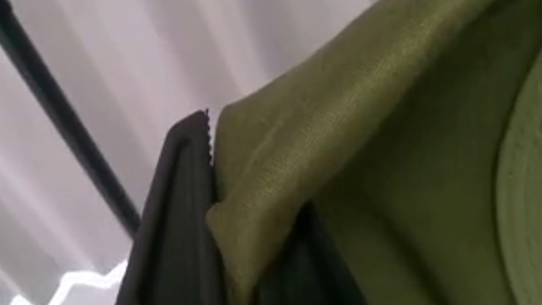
From the lens, the spot at pixel x=170, y=33 is about 1.12 meters away.
Going straight from the spot at pixel x=17, y=150 to the spot at pixel x=30, y=170 covers 0.07 meters.
The nearer to the camera, of the spot at pixel x=10, y=236 and the spot at pixel x=196, y=19, is the spot at pixel x=196, y=19.
Taking depth into account, the spot at pixel x=11, y=249 and the spot at pixel x=170, y=33 are 0.72 meters apart.
The photo places the spot at pixel x=17, y=150 at a depth of 1.22 meters.
